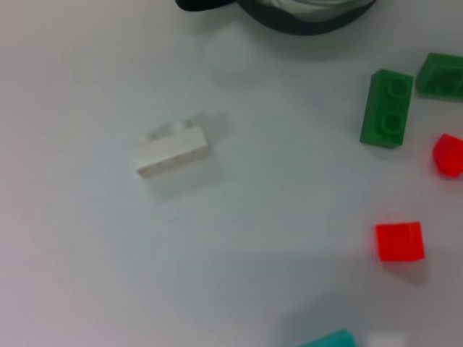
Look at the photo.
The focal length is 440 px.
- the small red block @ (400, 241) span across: 2 cm
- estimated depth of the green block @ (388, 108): 20 cm
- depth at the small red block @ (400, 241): 19 cm
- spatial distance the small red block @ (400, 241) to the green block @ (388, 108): 6 cm
